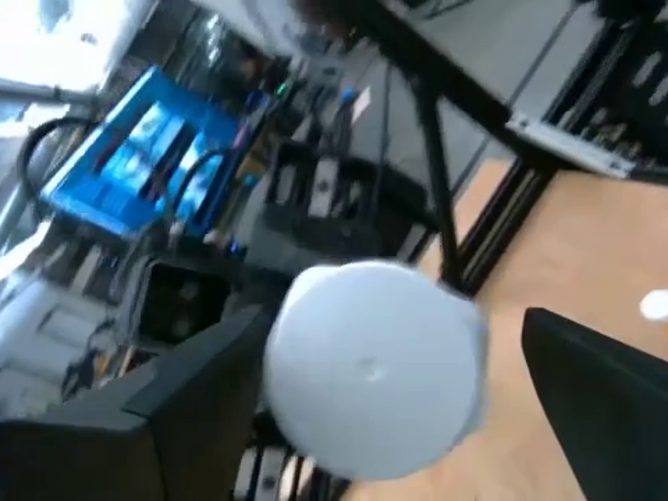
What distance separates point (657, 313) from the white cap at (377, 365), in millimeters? Estimated: 358 mm.
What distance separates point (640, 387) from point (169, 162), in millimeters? Estimated: 1610 mm.
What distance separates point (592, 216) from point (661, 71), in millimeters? Estimated: 262 mm.
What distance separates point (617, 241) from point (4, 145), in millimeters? Estimated: 4967 mm.
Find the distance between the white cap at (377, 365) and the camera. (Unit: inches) Close to 3.1 in.
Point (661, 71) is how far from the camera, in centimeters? About 59.4 cm from the camera.
